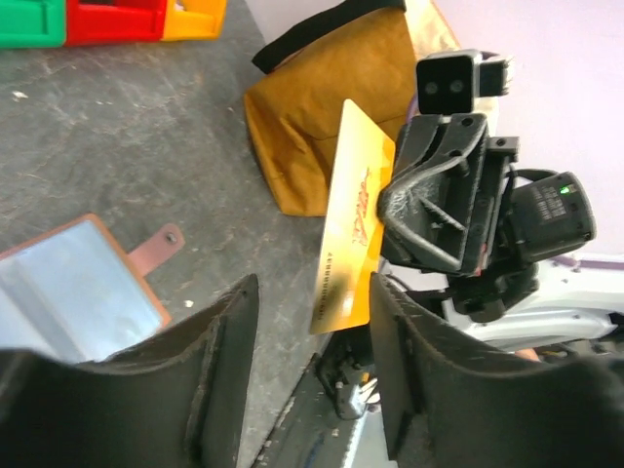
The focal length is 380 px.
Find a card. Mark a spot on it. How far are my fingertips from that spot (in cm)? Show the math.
Where the fingertips would meet: pixel (312, 285), depth ≈ 14.9 cm
Card: pixel (355, 219), depth ≈ 15.6 cm
Ahead = object depth - fingertip depth = 15.6 - 14.9 = 0.7 cm
Right of the fingertips ≈ 1.7 cm
Down from the fingertips ≈ -2.6 cm
Total distance = sqrt(ahead^2 + right^2 + down^2) = sqrt(0.7^2 + 1.7^2 + (-2.6)^2) = 3.2 cm
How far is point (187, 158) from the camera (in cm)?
40.8
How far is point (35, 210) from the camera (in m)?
0.257
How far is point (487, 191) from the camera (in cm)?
24.0
